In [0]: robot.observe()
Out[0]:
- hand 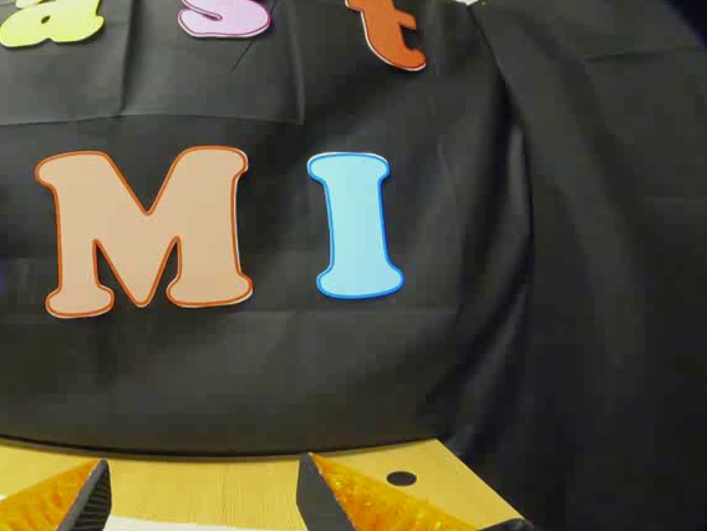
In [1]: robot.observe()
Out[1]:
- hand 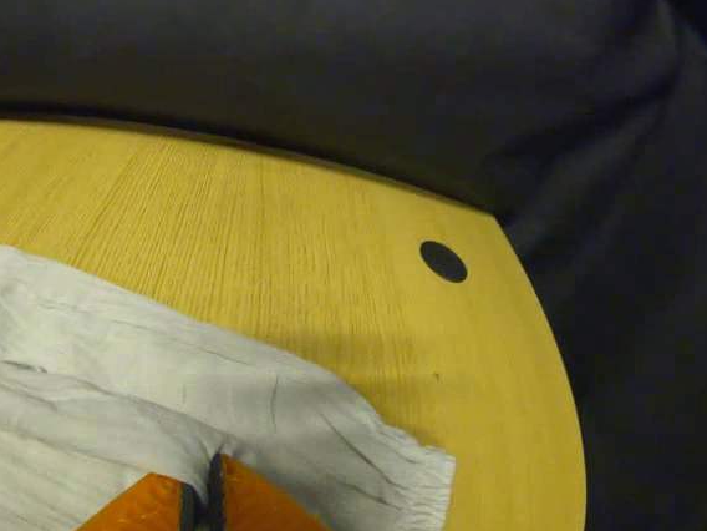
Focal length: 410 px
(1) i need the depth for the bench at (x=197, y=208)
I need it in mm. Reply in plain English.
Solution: Somewhere near 298 mm.
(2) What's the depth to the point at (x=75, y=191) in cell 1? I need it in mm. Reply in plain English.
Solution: Roughly 258 mm.
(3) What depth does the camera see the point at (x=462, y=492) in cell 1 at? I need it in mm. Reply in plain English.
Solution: Roughly 212 mm from the viewpoint.
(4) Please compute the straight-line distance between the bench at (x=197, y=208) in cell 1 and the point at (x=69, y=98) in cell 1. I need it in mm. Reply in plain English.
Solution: It comes to 180 mm.
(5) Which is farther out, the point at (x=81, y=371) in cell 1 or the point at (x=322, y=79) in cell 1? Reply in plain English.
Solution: The point at (x=322, y=79) in cell 1, I'd say.
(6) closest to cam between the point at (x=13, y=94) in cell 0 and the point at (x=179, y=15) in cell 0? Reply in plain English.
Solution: The point at (x=13, y=94) in cell 0 sits closer.
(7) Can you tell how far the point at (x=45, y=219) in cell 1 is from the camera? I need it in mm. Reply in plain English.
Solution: Close to 225 mm.
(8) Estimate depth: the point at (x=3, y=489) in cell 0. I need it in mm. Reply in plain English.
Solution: Its depth is about 340 mm.
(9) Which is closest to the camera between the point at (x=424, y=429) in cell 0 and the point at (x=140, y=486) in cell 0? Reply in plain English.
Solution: Looks like the point at (x=140, y=486) in cell 0.
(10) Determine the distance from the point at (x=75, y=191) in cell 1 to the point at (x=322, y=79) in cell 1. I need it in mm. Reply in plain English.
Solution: I'd say 235 mm.
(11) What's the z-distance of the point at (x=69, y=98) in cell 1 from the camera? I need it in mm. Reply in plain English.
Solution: The point at (x=69, y=98) in cell 1 sits about 269 mm away.
